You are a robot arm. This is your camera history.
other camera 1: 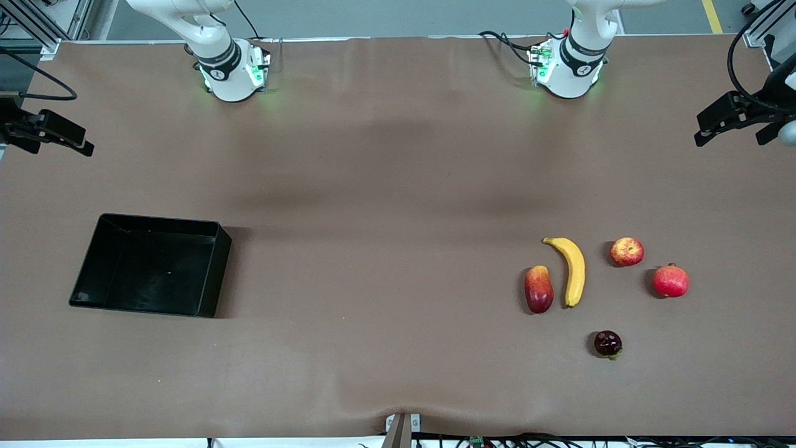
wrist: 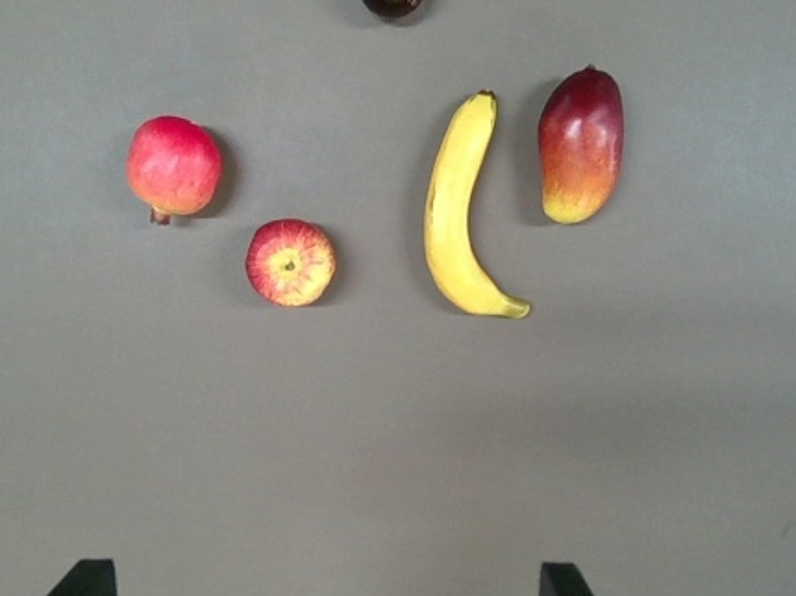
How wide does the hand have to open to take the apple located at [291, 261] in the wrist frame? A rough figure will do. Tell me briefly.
Somewhere near 7 cm.

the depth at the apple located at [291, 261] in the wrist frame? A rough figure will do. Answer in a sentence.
Its depth is about 58 cm.

